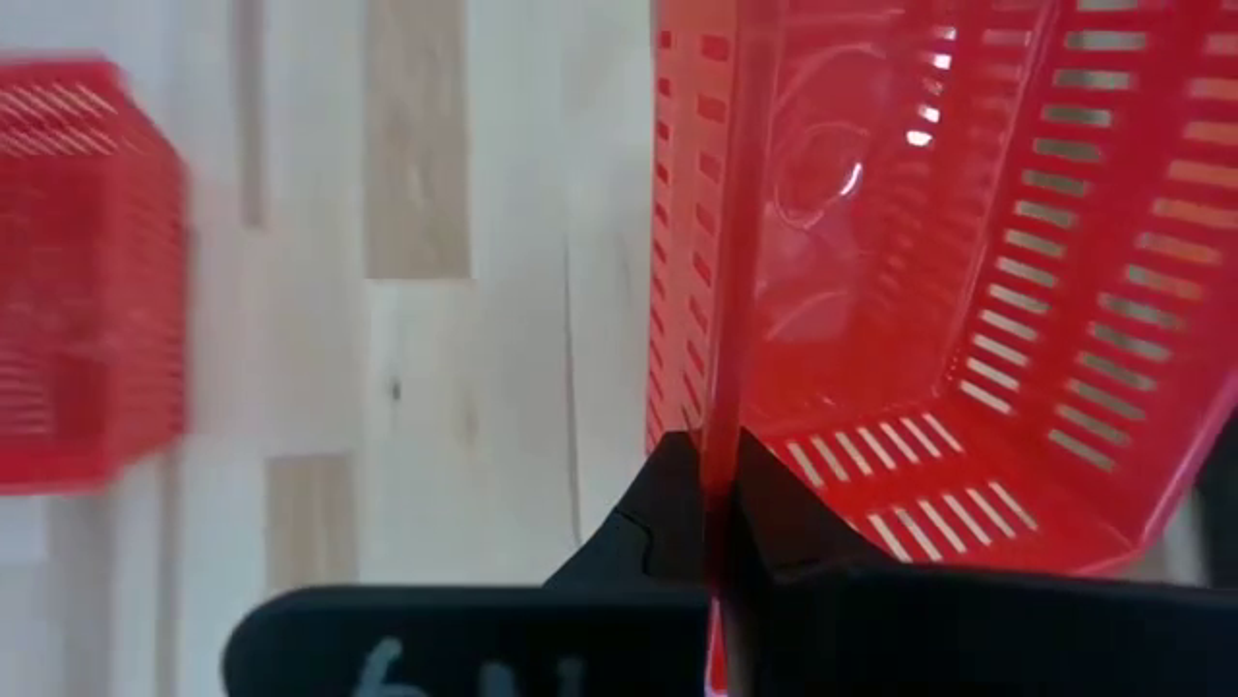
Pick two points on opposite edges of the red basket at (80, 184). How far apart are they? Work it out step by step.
Actual span ≈ 15.6 cm
Edge pixels: (92, 60), (92, 486)
Span in the image = 486 - 60 = 426 px
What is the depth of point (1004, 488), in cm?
14.8
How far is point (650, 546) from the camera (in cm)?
6.5
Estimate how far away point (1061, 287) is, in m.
0.15
